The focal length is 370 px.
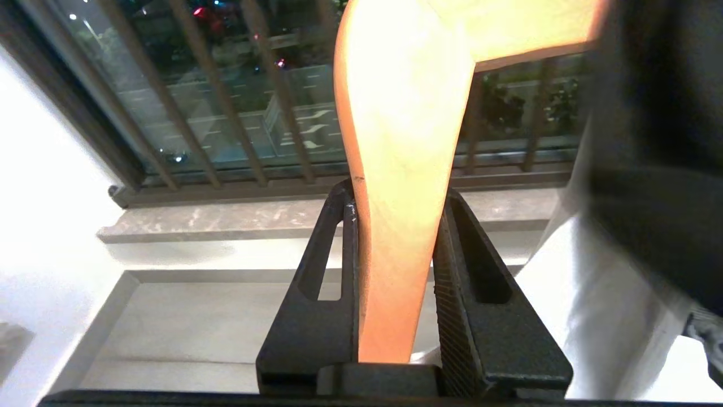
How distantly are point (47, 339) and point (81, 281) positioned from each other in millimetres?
157

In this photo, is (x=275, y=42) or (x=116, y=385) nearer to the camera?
(x=275, y=42)

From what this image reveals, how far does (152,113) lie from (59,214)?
39.2 cm

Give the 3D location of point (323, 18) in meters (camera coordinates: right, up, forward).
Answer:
(-0.073, 0.336, 0.662)

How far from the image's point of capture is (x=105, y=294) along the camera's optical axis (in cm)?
109.2

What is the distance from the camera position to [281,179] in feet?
3.115

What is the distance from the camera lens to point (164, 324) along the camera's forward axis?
1.096 meters

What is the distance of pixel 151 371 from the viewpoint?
3.305 ft

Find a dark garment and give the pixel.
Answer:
[655,142]

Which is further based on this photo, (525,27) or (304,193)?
(304,193)

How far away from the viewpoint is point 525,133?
0.805 m

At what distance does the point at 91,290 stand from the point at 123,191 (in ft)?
1.010

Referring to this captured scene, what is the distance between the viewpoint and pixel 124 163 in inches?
38.77

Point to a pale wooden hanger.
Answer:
(404, 113)

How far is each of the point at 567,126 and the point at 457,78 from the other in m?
0.814

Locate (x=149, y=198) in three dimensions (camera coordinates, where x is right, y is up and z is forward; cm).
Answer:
(-59.2, 1.9, 100.8)

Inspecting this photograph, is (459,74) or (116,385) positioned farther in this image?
(116,385)

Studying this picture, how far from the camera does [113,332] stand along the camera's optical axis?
3.625 feet

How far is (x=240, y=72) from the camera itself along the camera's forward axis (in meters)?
0.752
